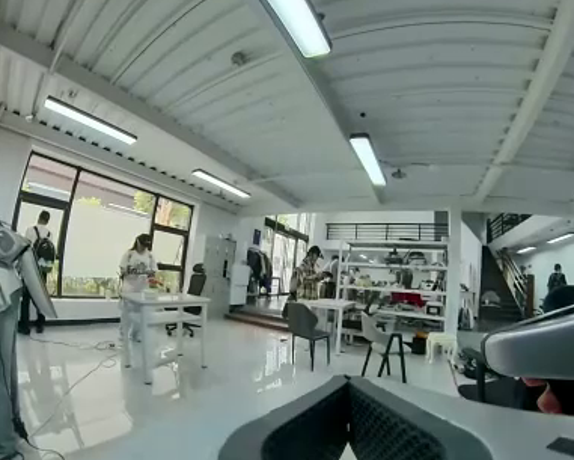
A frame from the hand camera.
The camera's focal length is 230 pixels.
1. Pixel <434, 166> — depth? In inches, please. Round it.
102 in.
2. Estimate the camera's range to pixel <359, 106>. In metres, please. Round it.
2.21 m.
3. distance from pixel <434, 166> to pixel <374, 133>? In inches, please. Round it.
37 in.
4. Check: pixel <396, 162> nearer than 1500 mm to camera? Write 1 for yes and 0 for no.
0
